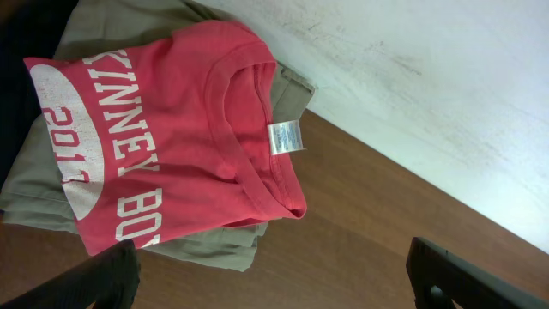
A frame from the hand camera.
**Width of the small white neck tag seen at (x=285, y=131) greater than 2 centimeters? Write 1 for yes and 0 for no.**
1

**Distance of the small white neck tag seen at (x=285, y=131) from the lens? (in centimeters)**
31.1 centimeters.

